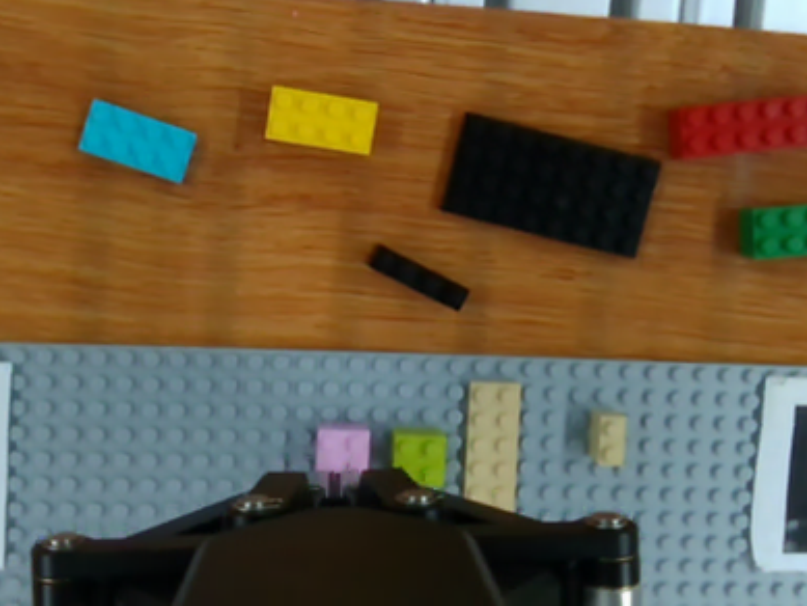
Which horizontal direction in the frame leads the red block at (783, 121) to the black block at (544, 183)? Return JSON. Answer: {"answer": "left"}
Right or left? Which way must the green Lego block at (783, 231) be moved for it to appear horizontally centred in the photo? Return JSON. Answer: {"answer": "left"}
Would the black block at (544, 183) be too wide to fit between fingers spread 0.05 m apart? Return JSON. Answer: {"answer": false}
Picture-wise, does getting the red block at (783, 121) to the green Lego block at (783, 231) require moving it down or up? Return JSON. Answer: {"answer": "down"}
